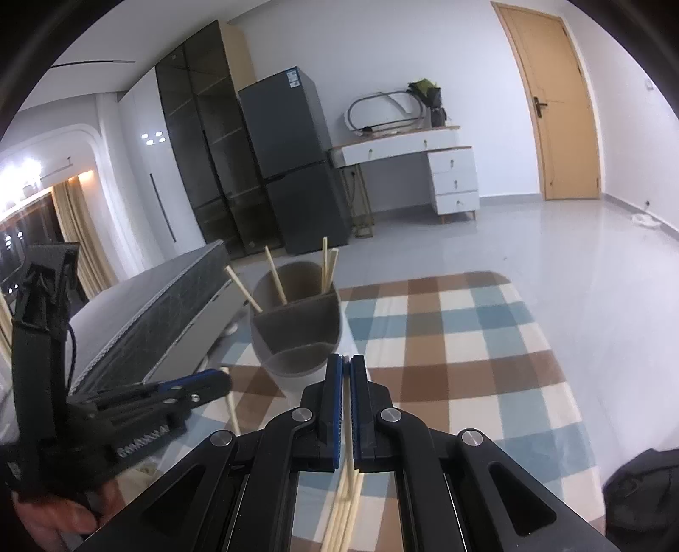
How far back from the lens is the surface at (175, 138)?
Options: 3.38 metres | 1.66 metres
1.66 metres

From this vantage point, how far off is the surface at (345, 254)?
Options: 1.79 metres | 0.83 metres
1.79 metres

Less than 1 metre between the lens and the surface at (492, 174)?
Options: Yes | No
No

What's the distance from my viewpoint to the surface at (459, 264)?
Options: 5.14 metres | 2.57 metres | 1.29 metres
1.29 metres

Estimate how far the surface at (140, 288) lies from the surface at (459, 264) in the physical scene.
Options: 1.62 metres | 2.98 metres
1.62 metres

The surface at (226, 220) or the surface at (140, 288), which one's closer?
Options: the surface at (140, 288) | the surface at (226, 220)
the surface at (140, 288)

